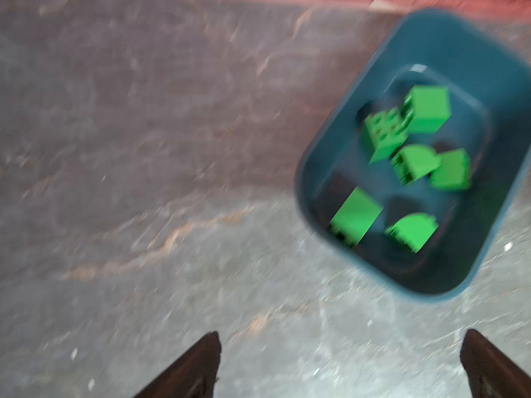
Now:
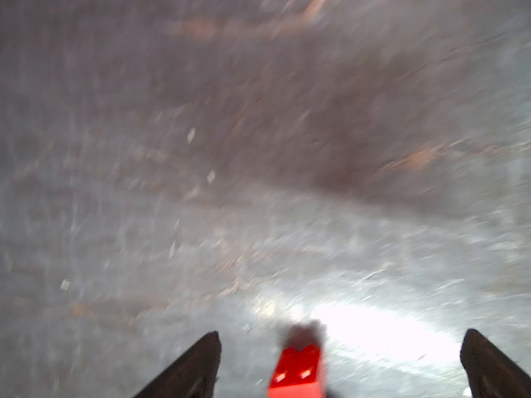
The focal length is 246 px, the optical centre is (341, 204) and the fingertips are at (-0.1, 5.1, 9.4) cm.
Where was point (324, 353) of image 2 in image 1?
out of view
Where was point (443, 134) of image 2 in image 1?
[269, 304]
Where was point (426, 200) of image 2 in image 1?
[266, 355]
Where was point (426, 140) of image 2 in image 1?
[257, 311]
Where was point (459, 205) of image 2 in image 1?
[290, 351]
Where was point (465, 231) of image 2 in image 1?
[299, 371]
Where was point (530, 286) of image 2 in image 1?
out of view
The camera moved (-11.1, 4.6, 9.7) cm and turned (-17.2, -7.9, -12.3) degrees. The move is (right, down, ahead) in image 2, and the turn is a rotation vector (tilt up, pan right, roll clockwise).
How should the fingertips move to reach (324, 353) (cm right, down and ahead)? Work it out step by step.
Same point in image 1: out of view, so can't triangulate
Depth by eye ≈ 17.9 cm
Right of the camera ≈ -1.2 cm
Down from the camera ≈ 10.1 cm
Offset = (right, down, depth) - fingertips = (-1.2, 10.1, 17.9) - (-0.1, 5.1, 9.4) = (-1.1, 5.0, 8.5) cm
Between the fingers? no
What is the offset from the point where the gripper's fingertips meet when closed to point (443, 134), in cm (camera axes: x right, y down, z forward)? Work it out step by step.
Same point in image 1: (269, 304)
Lens distortion: small
With the camera's turn undone = (269, 304) rotated by (17.2, 7.9, 12.3) degrees = (298, 212)
Shift in x = 298 - 443 = -145 px
Pixels from centre = 298 - 341 = -43 px
Depth = (focal length * move right - pixels from centre * move ahead) / shift = (246 * (-11.1) - (-43) * 9.7) / (-145) = (-2730.6 - (-417.1)) / (-145) = -2313.5 / (-145) = 16.0 cm
Right of the camera ≈ 6.6 cm
Down from the camera ≈ -4.3 cm
Offset = (right, down, depth) - fingertips = (6.6, -4.3, 16.0) - (-0.1, 5.1, 9.4) = (6.7, -9.4, 6.6) cm
Between the fingers? no
